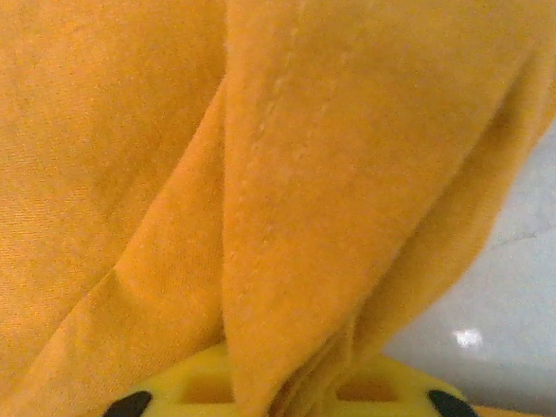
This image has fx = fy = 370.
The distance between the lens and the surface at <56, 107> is 0.091 m.
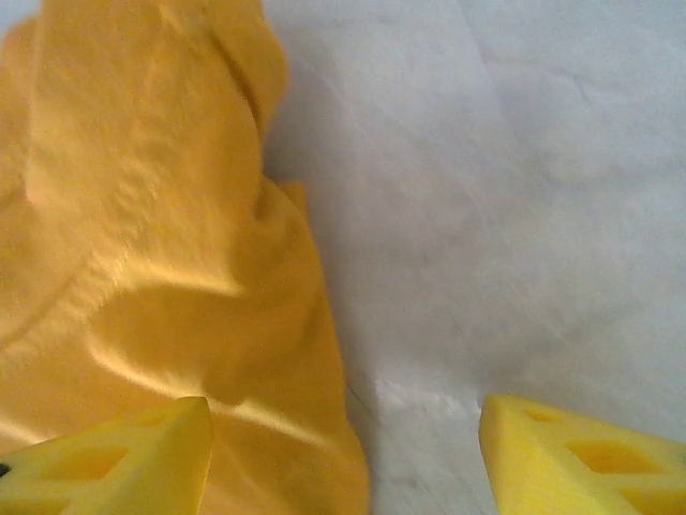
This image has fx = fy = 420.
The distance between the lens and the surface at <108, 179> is 0.085 m.
